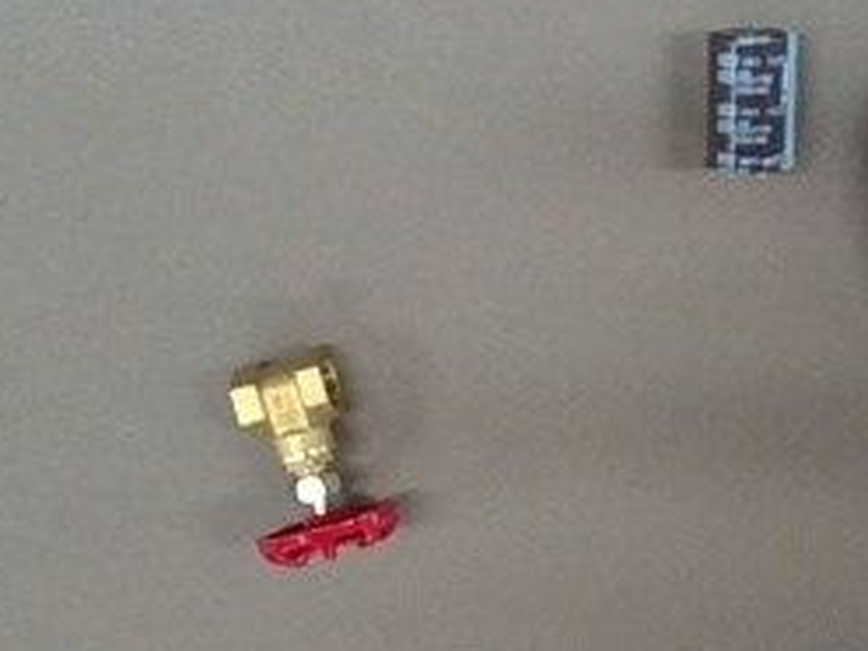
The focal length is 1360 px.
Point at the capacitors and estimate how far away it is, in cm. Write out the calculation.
Location: (754, 103)
Opposite edges: (754, 29), (754, 173)
Span in the image = 173 − 29 = 144 px
True span ≈ 4.7 cm
Distance = focal length × true span / span in the image = 1360 × 4.7 / 144 = 44.4 cm
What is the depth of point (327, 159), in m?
0.478
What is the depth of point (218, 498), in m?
0.519
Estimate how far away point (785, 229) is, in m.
0.493
